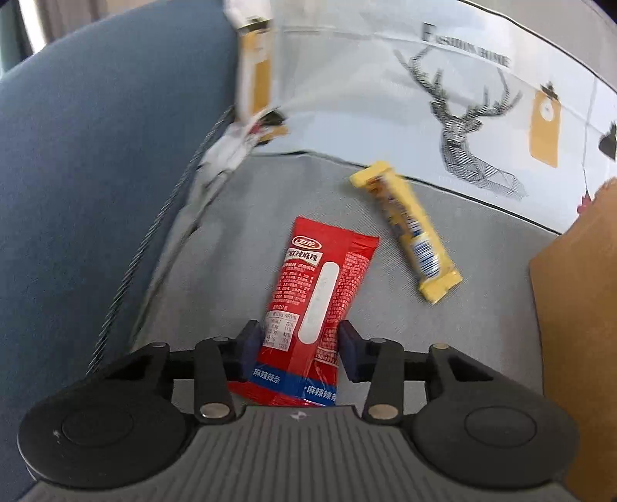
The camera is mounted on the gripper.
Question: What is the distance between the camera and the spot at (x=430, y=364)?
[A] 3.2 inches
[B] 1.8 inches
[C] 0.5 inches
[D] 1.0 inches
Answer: [A] 3.2 inches

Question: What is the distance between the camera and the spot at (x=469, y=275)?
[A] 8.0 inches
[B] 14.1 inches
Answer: [A] 8.0 inches

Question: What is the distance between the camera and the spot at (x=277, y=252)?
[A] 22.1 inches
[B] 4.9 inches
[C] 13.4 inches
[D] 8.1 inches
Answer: [D] 8.1 inches

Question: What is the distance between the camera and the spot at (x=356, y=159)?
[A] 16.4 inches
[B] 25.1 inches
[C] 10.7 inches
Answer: [C] 10.7 inches

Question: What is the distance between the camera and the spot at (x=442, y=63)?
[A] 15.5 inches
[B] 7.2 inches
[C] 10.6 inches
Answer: [C] 10.6 inches

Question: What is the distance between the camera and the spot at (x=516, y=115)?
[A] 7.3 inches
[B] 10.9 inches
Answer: [B] 10.9 inches

